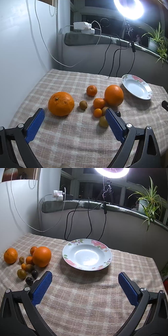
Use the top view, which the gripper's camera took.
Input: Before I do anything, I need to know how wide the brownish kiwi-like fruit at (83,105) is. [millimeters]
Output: 25
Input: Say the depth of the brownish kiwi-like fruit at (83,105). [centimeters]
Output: 23.0
